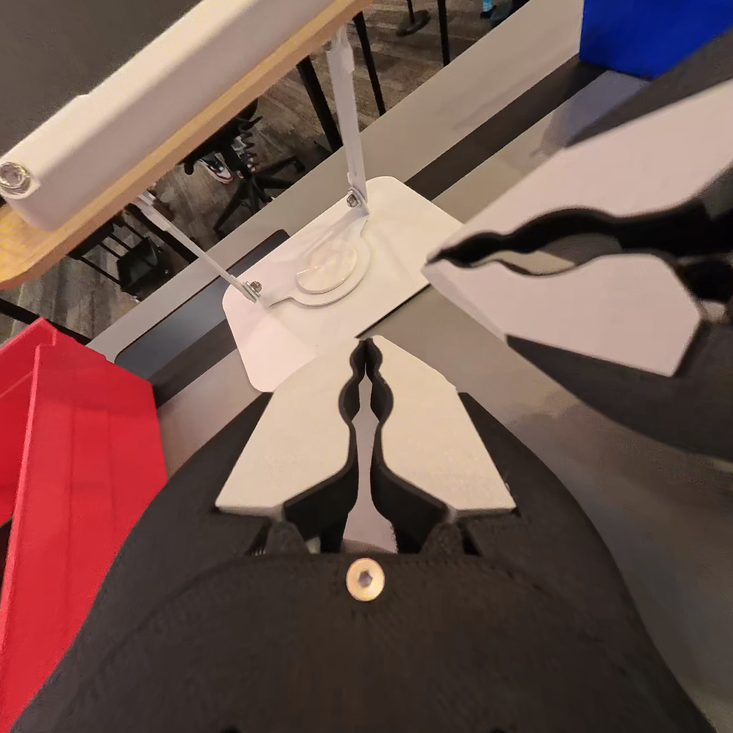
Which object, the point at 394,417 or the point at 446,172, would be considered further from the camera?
the point at 446,172

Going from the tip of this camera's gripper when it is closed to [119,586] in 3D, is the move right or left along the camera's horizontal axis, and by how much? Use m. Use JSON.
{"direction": "left", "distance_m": 0.042}

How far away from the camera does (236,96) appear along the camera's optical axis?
0.144 metres

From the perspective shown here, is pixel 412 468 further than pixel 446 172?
No

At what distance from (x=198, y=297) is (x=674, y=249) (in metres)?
0.399

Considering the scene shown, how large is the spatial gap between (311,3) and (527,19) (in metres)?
0.407

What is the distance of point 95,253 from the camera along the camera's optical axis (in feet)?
8.012

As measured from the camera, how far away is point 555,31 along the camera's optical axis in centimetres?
33.7

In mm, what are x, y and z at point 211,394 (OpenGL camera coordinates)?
(-144, -26, -286)

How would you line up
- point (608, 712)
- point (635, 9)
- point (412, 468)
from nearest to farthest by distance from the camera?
point (608, 712)
point (412, 468)
point (635, 9)

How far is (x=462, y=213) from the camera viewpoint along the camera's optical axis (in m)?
0.273

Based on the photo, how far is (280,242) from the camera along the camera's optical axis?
351 mm

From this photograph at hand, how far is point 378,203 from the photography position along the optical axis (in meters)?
0.313

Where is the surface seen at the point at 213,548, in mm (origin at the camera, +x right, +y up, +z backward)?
(-28, -33, -57)

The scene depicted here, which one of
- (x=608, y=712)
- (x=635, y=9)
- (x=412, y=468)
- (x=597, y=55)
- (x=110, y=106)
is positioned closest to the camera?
(x=608, y=712)

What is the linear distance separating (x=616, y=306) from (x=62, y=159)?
0.639 ft

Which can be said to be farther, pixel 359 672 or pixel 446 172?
pixel 446 172

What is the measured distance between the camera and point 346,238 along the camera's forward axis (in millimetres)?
300

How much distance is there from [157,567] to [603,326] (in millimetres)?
108

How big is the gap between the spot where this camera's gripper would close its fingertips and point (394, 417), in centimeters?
6.3

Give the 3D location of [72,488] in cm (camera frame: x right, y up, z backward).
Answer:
(-17.4, -7.2, -18.2)

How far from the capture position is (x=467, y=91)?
1.146 feet

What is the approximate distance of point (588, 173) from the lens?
0.083 m

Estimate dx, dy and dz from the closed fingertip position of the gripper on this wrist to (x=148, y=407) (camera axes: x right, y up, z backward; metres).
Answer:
(-0.207, -0.049, -0.149)

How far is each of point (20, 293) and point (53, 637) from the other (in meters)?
3.851

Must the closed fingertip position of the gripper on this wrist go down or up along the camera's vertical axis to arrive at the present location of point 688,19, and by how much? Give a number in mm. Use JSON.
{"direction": "up", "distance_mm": 232}

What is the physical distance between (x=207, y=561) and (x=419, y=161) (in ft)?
1.242
